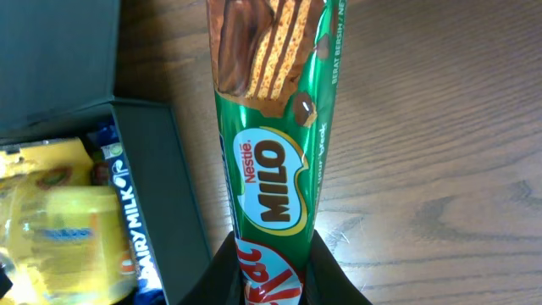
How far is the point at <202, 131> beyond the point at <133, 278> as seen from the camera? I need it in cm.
4.2 cm

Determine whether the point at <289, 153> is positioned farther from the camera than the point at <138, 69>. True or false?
false

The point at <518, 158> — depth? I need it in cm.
22.4 cm

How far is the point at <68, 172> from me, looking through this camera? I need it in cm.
23.8 cm

